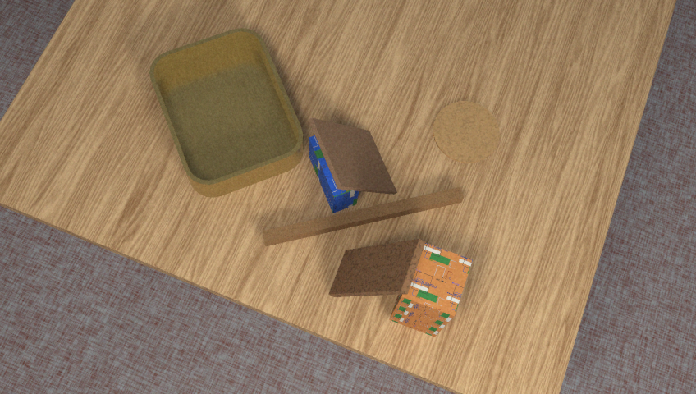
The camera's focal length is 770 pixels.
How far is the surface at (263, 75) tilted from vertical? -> 89 deg
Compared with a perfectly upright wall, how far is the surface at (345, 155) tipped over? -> 39 deg
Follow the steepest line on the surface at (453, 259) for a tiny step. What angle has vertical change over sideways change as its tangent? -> 0 deg
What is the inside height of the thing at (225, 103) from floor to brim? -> 4.9 cm
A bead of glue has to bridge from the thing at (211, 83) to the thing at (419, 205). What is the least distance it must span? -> 8.0 cm
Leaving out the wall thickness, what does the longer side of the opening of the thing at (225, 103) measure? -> 21.4 cm
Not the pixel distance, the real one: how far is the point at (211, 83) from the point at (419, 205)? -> 37.5 cm
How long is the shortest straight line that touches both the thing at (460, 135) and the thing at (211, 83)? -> 20.1 cm
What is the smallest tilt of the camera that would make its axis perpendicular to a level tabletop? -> 19 deg
